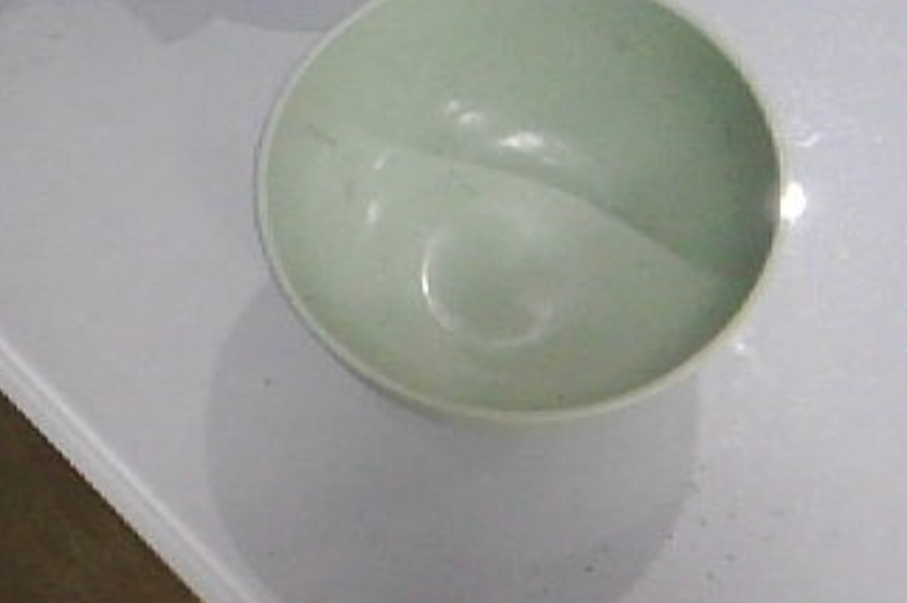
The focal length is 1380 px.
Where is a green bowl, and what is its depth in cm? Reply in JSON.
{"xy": [519, 170], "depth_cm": 39.6}
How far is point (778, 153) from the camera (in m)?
0.34
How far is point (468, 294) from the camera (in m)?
0.39
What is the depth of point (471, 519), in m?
0.37
